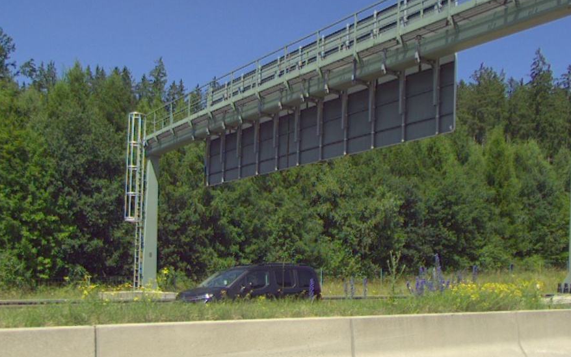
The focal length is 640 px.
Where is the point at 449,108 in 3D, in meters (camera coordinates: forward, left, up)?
(18.03, -4.22, 1.70)

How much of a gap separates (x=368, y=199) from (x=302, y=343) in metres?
40.7

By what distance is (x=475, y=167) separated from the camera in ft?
210

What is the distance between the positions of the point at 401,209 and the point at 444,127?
36597 mm

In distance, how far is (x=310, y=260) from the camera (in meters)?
46.1

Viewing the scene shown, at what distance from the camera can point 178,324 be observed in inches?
266

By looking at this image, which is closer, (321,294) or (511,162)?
(321,294)

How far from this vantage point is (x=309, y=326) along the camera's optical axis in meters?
7.92

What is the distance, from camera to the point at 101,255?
38400 millimetres

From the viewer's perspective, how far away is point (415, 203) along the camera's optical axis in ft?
186

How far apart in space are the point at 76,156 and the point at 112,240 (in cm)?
523

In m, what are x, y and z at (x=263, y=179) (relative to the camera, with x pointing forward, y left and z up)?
(48.66, 1.71, -0.08)

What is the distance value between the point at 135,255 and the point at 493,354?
28714 millimetres

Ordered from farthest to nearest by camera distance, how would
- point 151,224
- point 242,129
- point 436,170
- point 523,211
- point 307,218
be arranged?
point 523,211 → point 436,170 → point 307,218 → point 151,224 → point 242,129

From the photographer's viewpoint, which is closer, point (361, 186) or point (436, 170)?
point (361, 186)

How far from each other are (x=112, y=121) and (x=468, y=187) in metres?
31.0

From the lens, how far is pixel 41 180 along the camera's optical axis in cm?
3590

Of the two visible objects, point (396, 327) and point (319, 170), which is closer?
point (396, 327)

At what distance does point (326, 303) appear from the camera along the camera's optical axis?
8669 mm

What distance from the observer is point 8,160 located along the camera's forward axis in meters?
35.7

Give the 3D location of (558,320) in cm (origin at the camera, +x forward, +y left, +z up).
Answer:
(1133, -453, -232)

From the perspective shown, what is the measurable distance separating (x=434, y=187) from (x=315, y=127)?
3532cm

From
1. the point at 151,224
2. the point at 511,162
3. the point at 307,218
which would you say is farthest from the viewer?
the point at 511,162
